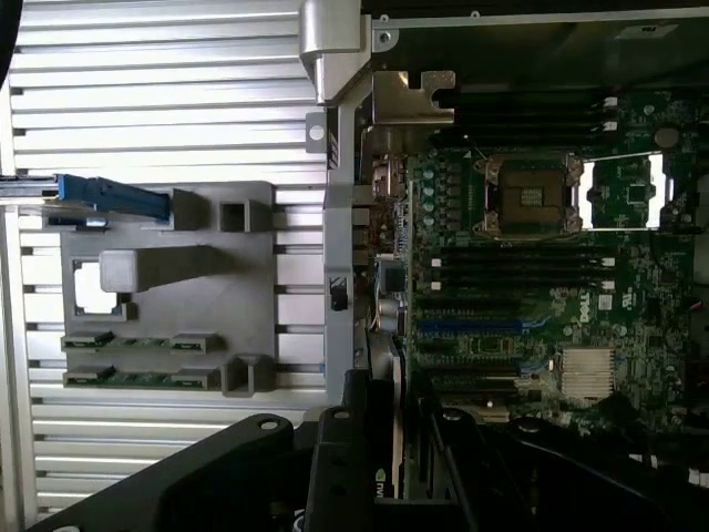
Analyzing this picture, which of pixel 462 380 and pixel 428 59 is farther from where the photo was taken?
pixel 462 380

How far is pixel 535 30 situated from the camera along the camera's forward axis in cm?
25.3

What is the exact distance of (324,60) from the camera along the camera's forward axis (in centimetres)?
24.7

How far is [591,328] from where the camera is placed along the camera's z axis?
1.286ft

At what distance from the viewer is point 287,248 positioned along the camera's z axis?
0.430 metres

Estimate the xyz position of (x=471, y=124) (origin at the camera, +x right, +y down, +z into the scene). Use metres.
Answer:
(0.104, -0.130, 0.385)

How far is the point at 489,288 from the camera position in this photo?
0.395 m

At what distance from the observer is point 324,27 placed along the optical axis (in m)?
0.243

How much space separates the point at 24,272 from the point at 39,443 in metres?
0.186

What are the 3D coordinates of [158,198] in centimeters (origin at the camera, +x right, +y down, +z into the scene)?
(-16.9, -6.3, 37.7)

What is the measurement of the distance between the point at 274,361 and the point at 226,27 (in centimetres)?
32.8

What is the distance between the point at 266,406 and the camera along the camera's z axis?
17.33 inches

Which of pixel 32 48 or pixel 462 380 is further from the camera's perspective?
pixel 32 48

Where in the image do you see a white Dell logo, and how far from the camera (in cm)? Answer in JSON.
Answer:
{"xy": [583, 310], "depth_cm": 39.1}

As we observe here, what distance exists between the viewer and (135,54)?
0.424 meters

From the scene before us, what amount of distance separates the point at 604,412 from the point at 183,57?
52.0 cm

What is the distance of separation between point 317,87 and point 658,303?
34.8 cm

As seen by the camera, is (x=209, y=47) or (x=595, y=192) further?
(x=209, y=47)

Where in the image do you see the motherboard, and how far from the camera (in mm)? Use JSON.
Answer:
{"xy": [532, 331], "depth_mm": 396}
